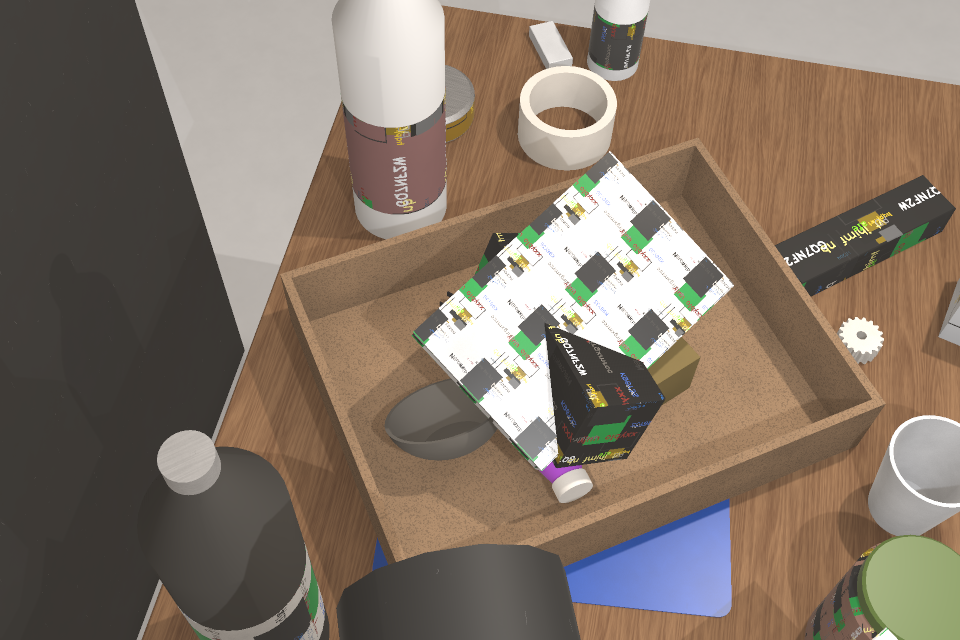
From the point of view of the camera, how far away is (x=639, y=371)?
2.733 feet

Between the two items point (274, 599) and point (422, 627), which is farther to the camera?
point (274, 599)

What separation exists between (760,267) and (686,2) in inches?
67.06

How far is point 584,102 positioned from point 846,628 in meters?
0.585

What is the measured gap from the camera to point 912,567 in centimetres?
72.9

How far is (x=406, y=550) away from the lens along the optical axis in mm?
869

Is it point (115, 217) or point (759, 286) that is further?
point (115, 217)

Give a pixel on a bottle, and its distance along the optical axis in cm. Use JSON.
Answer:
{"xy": [229, 544], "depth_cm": 60.4}

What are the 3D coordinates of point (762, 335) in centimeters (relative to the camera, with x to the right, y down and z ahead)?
(25.2, 1.4, 98.3)

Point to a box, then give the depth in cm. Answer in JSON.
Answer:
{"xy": [866, 235], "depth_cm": 100.3}

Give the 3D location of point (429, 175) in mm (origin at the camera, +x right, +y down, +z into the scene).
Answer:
(-45, -127, 973)

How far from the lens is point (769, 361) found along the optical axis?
969 millimetres

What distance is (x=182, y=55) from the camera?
2.396 meters

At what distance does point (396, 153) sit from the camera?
931 millimetres

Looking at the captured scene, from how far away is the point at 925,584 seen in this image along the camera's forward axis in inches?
28.45

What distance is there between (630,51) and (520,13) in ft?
4.682

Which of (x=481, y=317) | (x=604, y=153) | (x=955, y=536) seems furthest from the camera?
(x=604, y=153)

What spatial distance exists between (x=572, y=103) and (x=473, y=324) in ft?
1.257

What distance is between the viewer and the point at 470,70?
115.8 cm
